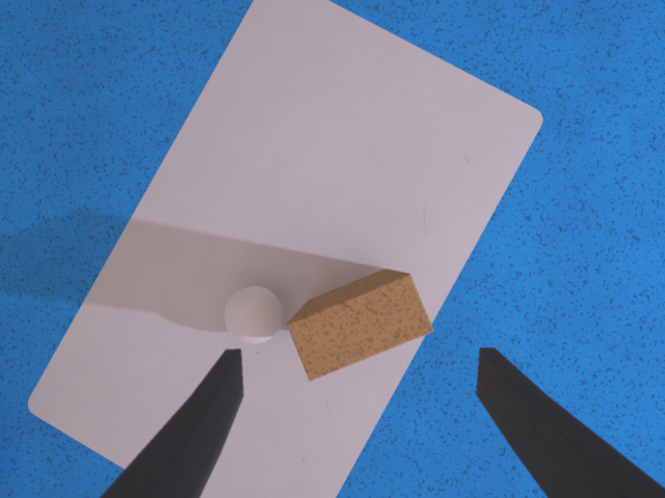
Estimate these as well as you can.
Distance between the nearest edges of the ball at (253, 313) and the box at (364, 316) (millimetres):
17
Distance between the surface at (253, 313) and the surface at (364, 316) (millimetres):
97
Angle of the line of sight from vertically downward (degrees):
3
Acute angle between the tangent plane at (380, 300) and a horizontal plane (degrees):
0
